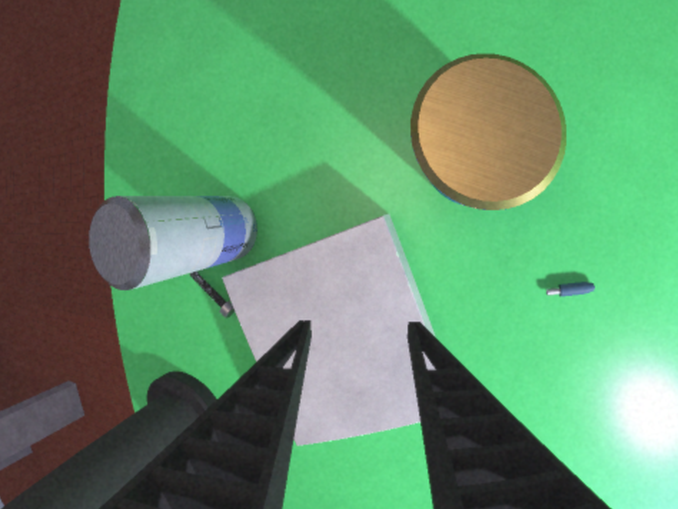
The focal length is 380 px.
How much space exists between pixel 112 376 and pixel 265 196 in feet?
5.292

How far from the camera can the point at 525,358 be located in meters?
0.267

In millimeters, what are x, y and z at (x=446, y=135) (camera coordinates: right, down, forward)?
(47, -52, 158)

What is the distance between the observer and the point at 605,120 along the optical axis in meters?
0.225

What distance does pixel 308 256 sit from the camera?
269 millimetres

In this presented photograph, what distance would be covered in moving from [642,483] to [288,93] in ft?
1.632

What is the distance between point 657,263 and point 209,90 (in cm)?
40.4

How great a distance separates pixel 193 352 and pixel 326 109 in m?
0.254

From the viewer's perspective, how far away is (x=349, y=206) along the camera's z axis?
287 mm

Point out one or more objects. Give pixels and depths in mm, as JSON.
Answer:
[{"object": "plug", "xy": [571, 289], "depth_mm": 243}, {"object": "box", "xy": [348, 328], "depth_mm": 268}, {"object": "bolt", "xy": [213, 295], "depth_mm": 319}, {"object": "can", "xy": [488, 132], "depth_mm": 153}]

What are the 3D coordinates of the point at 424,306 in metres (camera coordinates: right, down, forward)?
(0.063, 0.039, 0.280)

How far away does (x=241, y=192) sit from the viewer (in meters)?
0.310

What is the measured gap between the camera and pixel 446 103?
15.6 centimetres

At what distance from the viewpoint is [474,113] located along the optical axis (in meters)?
0.154

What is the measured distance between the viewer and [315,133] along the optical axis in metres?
0.286
